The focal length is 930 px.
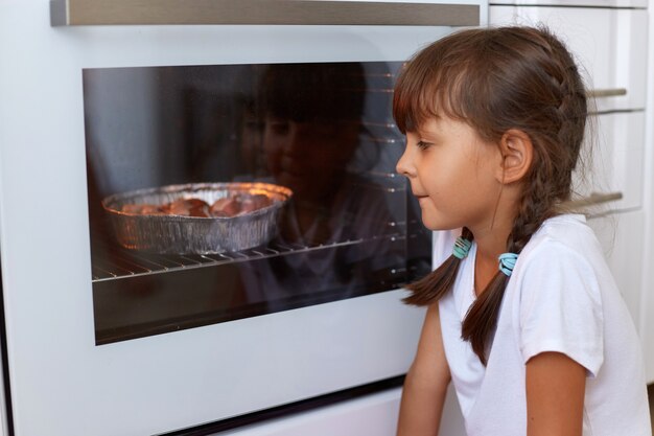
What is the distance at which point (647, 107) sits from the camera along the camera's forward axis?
62.8 inches

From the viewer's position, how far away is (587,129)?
145 cm

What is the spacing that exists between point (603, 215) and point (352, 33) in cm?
59

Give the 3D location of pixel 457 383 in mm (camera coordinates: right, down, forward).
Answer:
(182, 231, 1300)

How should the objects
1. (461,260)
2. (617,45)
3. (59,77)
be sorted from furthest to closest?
1. (617,45)
2. (461,260)
3. (59,77)

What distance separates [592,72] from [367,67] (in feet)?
1.48

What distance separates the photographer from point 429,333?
1332 mm

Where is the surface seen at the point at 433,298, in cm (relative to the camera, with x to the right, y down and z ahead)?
(15, 11, 129)

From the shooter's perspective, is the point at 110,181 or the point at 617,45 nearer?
the point at 110,181

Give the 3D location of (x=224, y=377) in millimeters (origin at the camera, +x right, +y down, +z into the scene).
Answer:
(-130, 203, 1180)

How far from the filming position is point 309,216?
132cm

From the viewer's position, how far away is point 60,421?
1060 millimetres

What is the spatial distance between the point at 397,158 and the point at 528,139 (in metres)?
0.28

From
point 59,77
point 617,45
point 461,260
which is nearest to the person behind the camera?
point 59,77

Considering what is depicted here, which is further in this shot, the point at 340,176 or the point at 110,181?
the point at 340,176

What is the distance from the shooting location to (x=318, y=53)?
3.87 feet

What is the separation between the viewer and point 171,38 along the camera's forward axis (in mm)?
1062

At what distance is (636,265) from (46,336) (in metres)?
1.04

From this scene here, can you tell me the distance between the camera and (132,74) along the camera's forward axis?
1.07 meters

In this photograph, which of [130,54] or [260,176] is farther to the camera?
[260,176]

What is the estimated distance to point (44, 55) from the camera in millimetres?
977

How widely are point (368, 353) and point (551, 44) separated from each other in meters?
0.50

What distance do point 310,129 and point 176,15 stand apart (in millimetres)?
303
